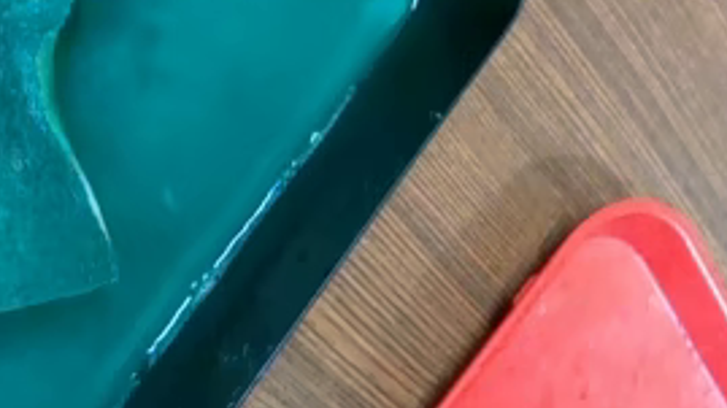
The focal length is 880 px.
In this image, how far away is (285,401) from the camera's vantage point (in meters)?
0.256

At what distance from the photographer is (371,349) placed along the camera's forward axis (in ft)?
0.896

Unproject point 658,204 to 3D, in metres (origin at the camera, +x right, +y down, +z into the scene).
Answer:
(0.103, 0.000, 0.319)

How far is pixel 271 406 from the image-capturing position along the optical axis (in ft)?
0.831

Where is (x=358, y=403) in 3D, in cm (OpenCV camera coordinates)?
(-0.2, 6.2, 27.2)

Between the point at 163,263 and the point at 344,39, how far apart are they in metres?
0.082

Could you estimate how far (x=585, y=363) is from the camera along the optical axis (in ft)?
1.066

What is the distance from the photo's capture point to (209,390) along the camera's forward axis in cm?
20.7

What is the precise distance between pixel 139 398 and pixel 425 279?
10.2 centimetres

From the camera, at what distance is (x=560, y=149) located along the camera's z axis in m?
0.313

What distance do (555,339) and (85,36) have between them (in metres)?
0.192

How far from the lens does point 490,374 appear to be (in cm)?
29.9

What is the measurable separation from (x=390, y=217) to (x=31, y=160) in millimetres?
120

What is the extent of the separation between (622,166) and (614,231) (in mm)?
27

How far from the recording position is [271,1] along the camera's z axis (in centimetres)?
23.9

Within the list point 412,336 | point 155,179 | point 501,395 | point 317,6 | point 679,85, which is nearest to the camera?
point 155,179

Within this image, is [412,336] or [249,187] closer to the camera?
[249,187]

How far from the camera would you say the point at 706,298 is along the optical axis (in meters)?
0.344

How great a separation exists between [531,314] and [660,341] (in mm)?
73

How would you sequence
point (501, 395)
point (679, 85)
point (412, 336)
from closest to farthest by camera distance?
point (412, 336), point (501, 395), point (679, 85)

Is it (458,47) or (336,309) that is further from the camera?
(336,309)

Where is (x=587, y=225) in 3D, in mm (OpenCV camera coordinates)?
(75, 7, 303)

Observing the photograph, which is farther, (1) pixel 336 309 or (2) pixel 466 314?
(2) pixel 466 314
